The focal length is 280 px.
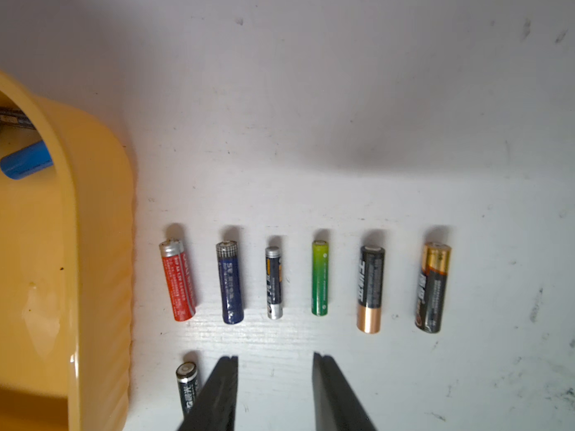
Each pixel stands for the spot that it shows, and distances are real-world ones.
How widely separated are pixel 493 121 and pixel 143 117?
0.653 feet

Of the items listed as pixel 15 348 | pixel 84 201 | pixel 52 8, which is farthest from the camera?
pixel 15 348

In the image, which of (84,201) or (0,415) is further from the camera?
(0,415)

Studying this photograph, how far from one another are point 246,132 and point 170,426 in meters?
0.202

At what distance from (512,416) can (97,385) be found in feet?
0.837

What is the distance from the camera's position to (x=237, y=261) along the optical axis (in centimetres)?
16.6

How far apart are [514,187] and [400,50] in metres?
0.097

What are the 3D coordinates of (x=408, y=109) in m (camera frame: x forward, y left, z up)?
(0.159, -0.067, 0.055)

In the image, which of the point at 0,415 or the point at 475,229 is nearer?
the point at 475,229

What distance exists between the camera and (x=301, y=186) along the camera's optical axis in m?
0.167

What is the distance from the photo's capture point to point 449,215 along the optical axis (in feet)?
0.555

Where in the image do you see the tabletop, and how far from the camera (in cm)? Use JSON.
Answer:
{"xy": [518, 137], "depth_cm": 16.1}

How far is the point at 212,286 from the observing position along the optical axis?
17.9cm

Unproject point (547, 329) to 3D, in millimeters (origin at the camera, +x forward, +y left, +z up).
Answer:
(181, -158, -65)

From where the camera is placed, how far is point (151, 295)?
18.1 centimetres

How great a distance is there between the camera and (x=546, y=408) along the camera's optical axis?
0.191 m

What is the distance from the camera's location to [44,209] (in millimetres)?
167

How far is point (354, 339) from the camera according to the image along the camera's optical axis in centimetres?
18.4
